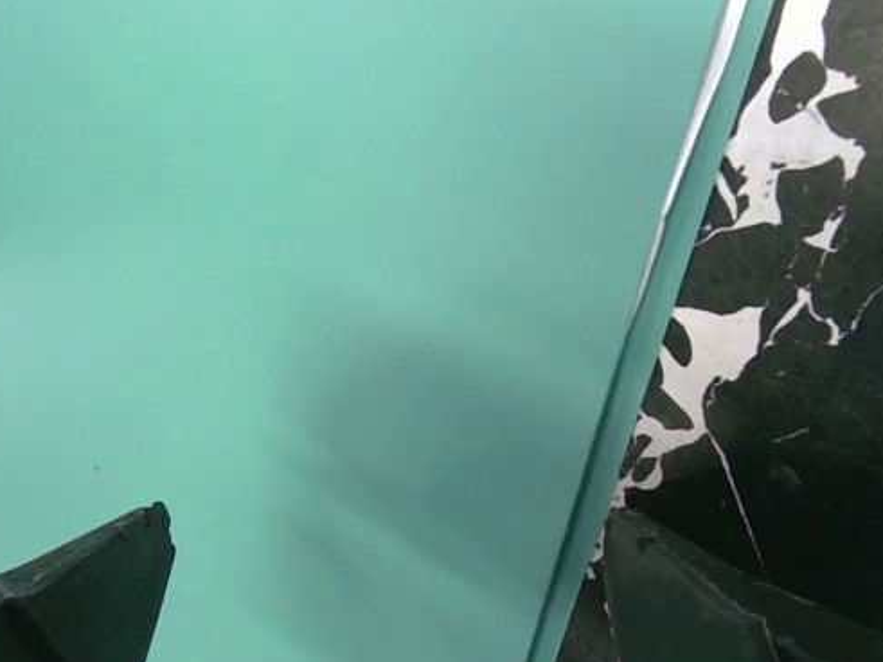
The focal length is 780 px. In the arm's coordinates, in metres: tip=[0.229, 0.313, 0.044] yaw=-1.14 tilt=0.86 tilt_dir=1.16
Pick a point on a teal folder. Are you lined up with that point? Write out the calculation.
Teal folder: pixel (295, 211)
Where the gripper would land, going straight down: (455, 491)
Offset right in the picture: about -0.041 m
Offset up in the picture: about 0.059 m
Picture right, in the arm's axes = (cos(yaw), sin(yaw)) = (cos(-1.14), sin(-1.14)) = (0.418, -0.909)
Picture up, in the arm's axes = (-sin(yaw), cos(yaw)) = (0.909, 0.418)
Move = offset right * picture right + offset up * picture up = -0.041 * (0.418, -0.909) + 0.059 * (0.909, 0.418) = (0.036, 0.062) m
Target = tip + move = (0.229, 0.313) + (0.036, 0.062) = (0.265, 0.375) m
Distance to move = sqrt(0.036^2 + 0.062^2) = 0.072 m
Lined up (within 0.02 m)? 0.072 >= 0.02, so no
